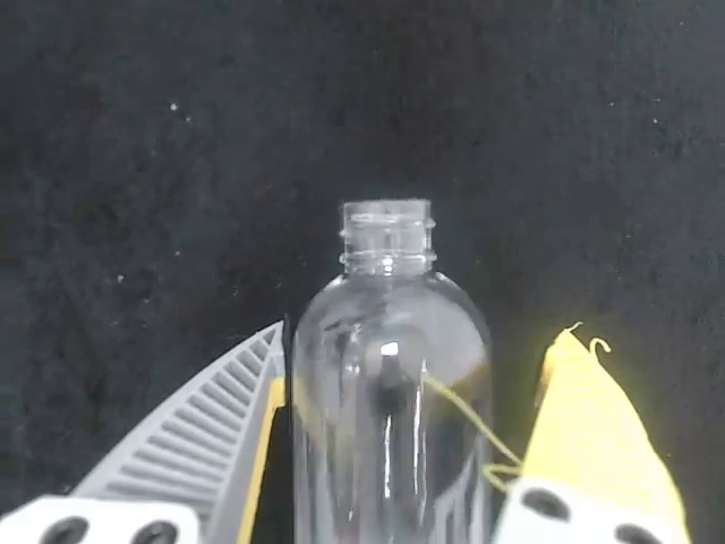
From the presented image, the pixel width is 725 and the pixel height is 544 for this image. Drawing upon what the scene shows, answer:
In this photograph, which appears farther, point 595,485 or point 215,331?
point 215,331

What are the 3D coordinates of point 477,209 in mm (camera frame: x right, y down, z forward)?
(40, -17, 159)

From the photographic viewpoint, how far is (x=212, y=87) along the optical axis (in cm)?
12.8

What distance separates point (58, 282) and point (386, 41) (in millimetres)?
106

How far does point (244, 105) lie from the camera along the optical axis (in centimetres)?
13.1

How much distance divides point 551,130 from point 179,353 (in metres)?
0.135

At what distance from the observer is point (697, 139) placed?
20.0 centimetres

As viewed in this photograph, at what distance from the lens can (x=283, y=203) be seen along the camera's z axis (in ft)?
0.444

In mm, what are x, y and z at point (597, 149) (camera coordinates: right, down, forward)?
(86, -40, 179)

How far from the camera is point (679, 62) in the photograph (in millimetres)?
196

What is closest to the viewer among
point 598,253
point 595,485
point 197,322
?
point 595,485

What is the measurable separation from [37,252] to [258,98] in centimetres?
6.3

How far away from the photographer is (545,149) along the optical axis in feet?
0.558

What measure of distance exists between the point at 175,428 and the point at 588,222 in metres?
0.149

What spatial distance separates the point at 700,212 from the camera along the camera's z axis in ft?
0.658

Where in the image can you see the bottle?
[385,375]

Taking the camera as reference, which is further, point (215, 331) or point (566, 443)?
point (215, 331)

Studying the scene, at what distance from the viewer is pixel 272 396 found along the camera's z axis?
11.0 centimetres
